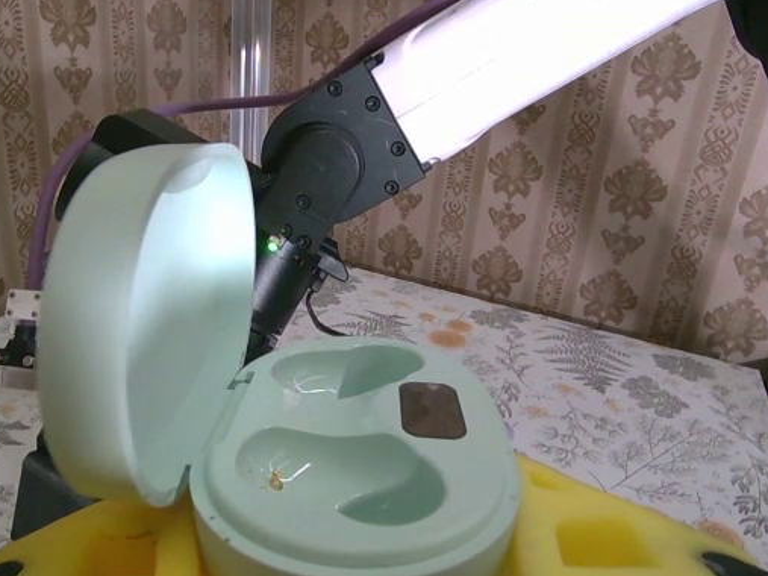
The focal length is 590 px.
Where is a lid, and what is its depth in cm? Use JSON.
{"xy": [143, 331], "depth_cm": 6.9}
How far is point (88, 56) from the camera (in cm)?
64.0
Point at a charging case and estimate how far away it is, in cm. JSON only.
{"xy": [346, 464], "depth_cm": 7.2}
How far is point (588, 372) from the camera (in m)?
0.59
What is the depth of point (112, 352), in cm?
5.0
